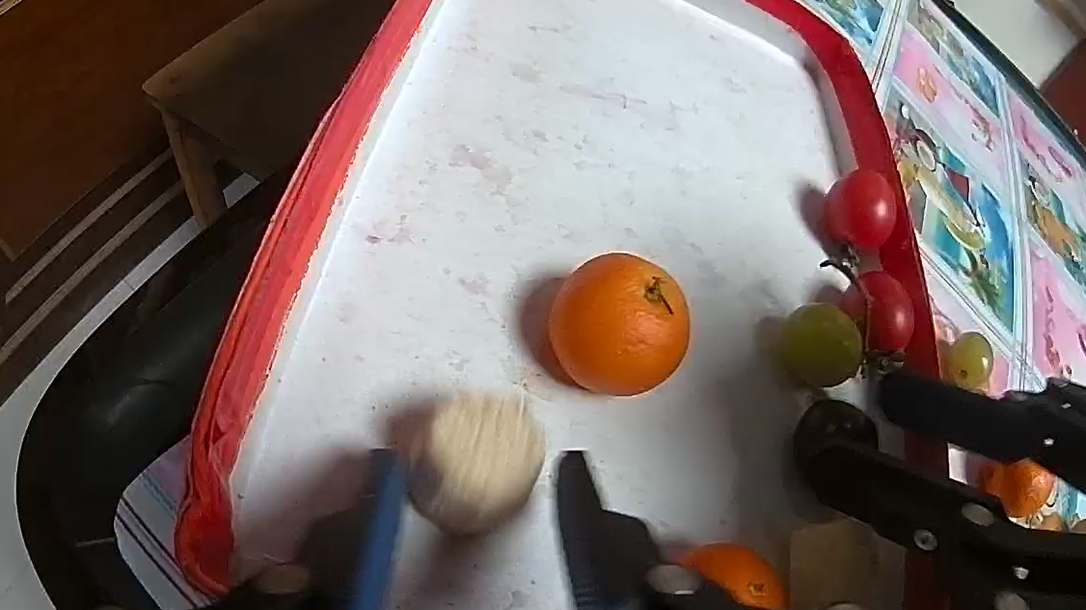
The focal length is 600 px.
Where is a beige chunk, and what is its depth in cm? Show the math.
Pixel: (475, 459)
Edges: (477, 394), (477, 533)
Size in the image = 533 − 394 = 139 px
Physical size ≈ 2.8 cm
Distance = focal length × physical size ÷ size in the image = 600 × 2.8 ÷ 139 = 12.1 cm
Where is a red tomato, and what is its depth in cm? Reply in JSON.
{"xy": [861, 201], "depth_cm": 18.3}
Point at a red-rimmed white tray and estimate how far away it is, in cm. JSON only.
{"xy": [572, 85], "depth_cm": 19.9}
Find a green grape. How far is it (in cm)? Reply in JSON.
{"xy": [819, 345], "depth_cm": 15.4}
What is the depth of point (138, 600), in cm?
11.0
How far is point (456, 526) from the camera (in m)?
0.12
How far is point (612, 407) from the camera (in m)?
0.15
